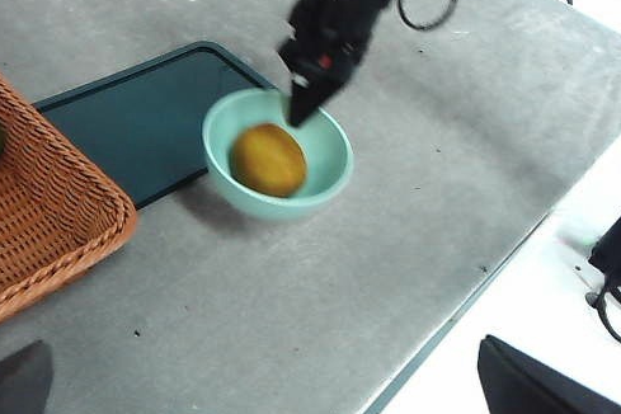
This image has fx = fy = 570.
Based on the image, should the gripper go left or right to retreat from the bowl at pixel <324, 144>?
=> left
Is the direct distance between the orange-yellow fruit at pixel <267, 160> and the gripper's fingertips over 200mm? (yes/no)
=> Yes
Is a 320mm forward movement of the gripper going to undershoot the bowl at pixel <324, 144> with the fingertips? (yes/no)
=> Yes
